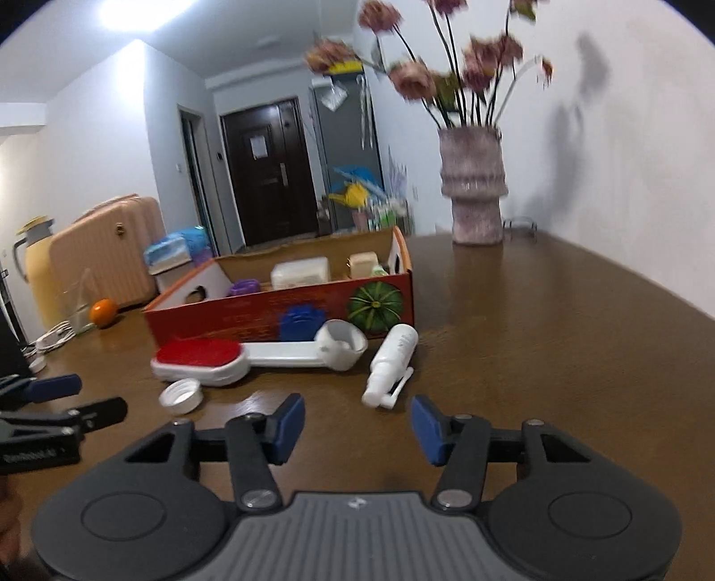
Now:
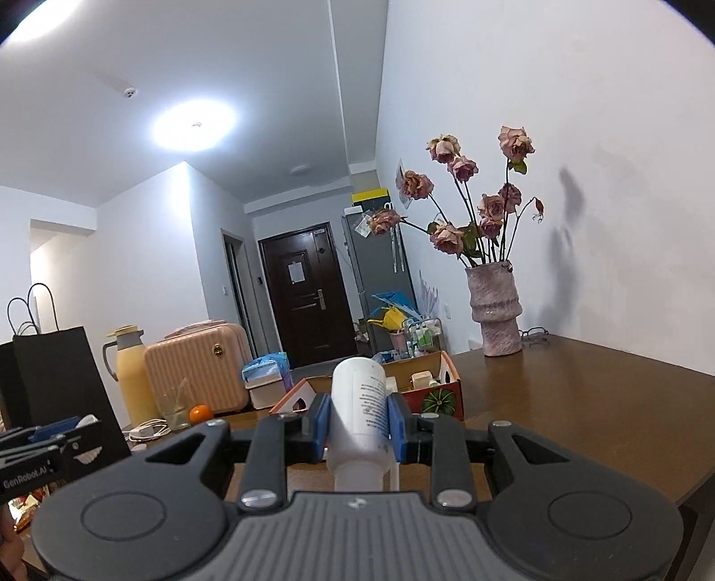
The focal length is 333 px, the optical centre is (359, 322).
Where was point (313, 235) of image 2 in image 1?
[279, 109]
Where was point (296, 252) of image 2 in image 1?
[260, 126]
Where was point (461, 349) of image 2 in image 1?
[425, 232]
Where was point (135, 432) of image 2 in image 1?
[38, 342]
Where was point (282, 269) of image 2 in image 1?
[244, 144]
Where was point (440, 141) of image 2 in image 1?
out of view
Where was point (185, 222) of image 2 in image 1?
[136, 101]
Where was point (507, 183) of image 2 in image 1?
[507, 36]
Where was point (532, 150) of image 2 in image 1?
[546, 1]
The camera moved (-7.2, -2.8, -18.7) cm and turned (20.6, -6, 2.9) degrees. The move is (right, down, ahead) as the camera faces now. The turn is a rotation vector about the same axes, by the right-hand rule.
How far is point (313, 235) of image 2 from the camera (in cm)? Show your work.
Same point in image 1: (279, 109)
Lens distortion: too large to triangulate
Estimated depth ≈ 494.5 cm
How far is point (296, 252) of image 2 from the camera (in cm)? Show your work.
Same point in image 1: (260, 126)
Lens distortion: too large to triangulate
Estimated depth ≈ 496.4 cm
